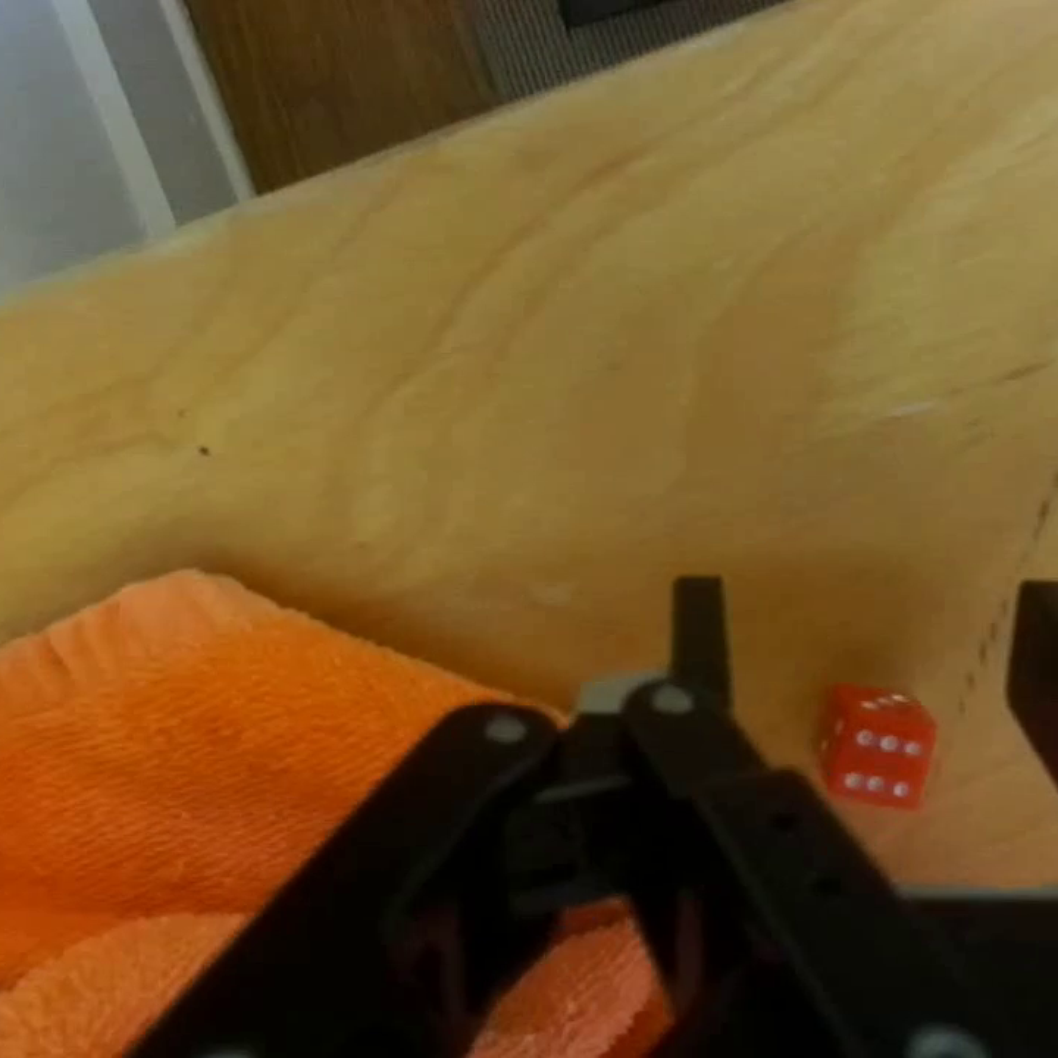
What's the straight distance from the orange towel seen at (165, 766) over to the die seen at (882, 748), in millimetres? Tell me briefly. The orange towel seen at (165, 766) and the die seen at (882, 748) are 114 millimetres apart.
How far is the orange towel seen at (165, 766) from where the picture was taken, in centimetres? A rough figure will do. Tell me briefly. Looking through the camera, the orange towel seen at (165, 766) is about 17 centimetres away.
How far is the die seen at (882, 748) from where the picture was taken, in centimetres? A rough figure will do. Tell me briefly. Measured from the camera, the die seen at (882, 748) is 17 centimetres away.
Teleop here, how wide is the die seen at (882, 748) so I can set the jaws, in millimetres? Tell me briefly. The die seen at (882, 748) is approximately 18 millimetres in width.
